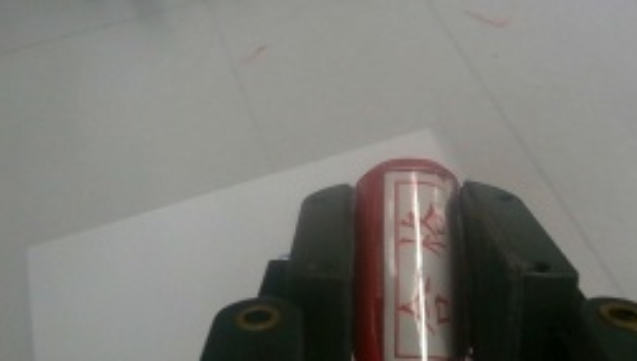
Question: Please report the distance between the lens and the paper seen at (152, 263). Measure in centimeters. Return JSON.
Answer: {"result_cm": 18.6}

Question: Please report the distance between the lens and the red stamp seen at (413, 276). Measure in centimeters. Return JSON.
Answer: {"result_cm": 8.7}

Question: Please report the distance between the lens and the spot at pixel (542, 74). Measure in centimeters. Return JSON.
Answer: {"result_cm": 22.2}

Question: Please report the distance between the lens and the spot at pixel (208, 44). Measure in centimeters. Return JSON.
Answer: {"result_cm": 23.8}

